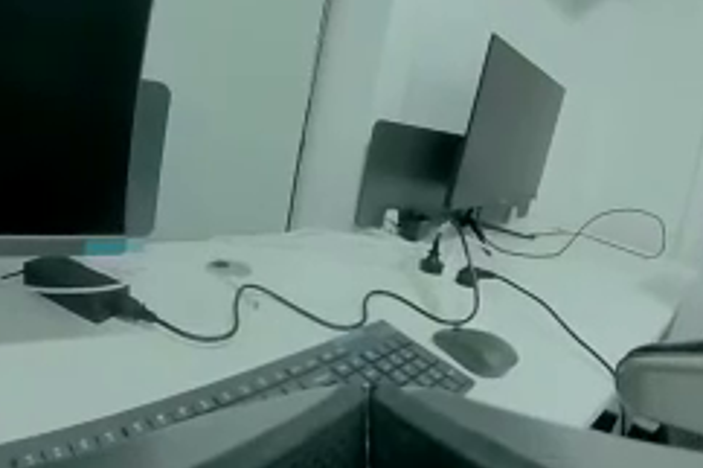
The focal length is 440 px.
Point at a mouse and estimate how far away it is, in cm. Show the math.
Position in the image: (480, 353)
Edge pixels: (442, 329), (507, 368)
Size in the image = √((507 − 442)² + (368 − 329)²) = 76 px
Physical size ≈ 8.9 cm
Distance from the camera = focal length × physical size / size in the image = 440 × 8.9 / 76 = 51.5 cm
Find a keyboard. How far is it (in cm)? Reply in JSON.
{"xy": [364, 358], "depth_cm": 41.7}
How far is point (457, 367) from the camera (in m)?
0.440
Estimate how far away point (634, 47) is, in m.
1.422
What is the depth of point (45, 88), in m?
0.269
